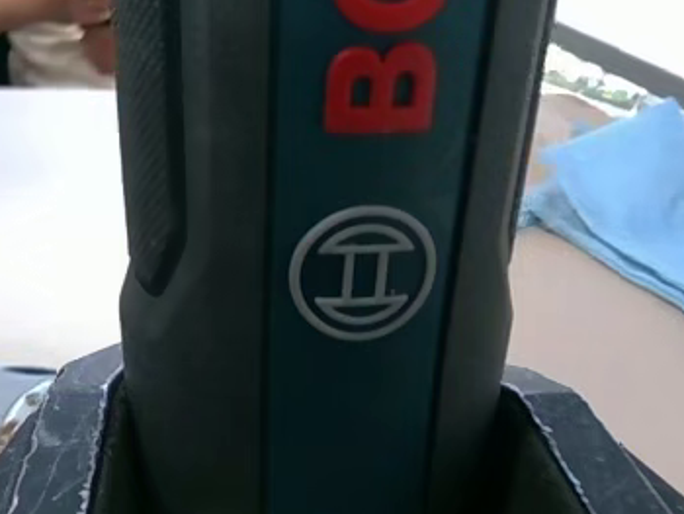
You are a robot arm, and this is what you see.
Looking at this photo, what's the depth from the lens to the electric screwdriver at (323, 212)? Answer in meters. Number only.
0.059
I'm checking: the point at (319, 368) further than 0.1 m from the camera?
no
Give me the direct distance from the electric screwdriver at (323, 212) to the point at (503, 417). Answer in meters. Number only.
0.033
